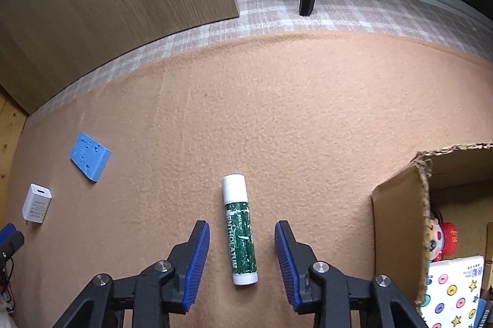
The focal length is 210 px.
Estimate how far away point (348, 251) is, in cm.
12.0
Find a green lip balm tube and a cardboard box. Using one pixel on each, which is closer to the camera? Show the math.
Green lip balm tube: at (235, 194), depth: about 13.3 cm
Cardboard box: at (401, 215), depth: about 8.0 cm
Comparison: 8.0 < 13.3
Closer to the camera: cardboard box
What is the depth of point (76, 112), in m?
0.235
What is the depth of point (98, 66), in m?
0.261
